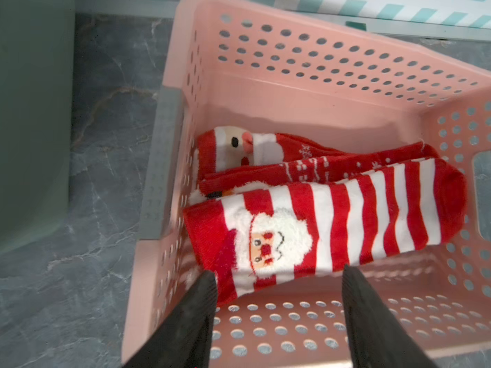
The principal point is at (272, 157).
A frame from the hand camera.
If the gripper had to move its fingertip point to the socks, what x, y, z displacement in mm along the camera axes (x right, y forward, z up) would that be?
(32, 79, 0)
